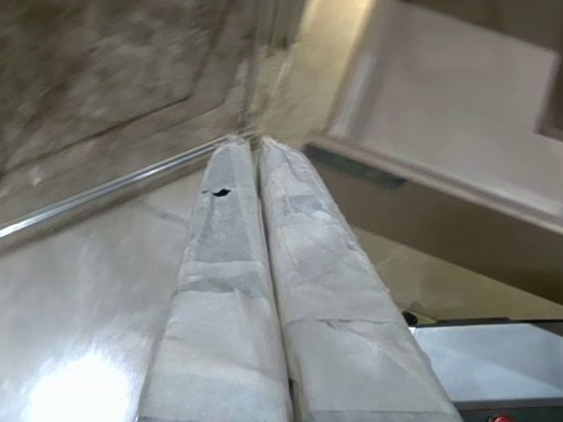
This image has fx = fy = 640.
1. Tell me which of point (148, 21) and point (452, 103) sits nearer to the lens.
point (452, 103)
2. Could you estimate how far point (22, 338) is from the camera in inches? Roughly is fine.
34 inches
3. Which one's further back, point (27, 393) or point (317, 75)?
point (317, 75)
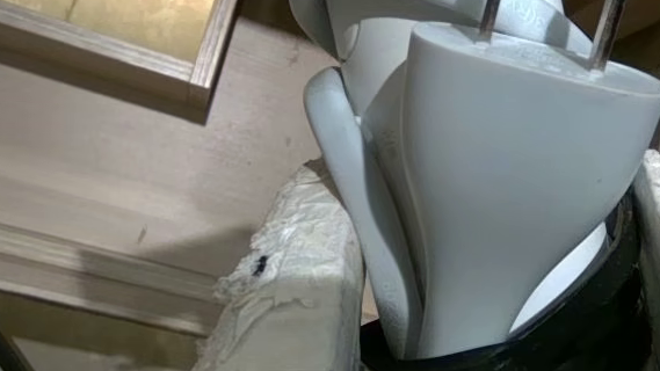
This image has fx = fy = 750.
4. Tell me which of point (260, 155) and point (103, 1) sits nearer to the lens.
point (260, 155)
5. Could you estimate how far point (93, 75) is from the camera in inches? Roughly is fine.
28 inches
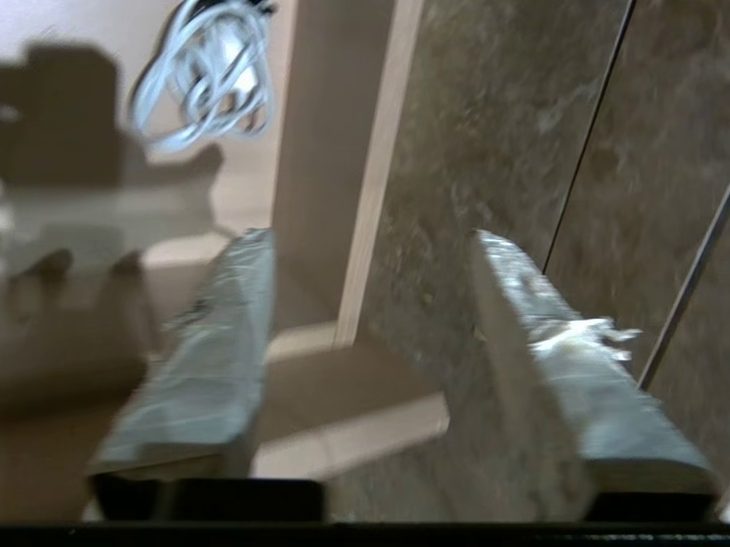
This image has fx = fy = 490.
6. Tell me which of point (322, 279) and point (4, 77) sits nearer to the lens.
point (4, 77)
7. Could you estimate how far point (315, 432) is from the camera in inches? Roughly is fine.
10 inches
